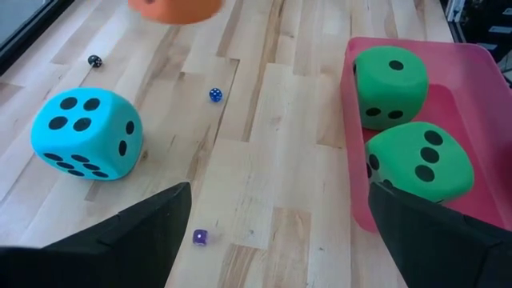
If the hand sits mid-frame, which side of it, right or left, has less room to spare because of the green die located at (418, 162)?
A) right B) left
A)

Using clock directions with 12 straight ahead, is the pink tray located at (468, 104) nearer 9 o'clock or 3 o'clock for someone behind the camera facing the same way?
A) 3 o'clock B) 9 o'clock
A)

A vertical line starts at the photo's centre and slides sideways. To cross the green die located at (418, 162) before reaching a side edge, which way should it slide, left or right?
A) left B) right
B)

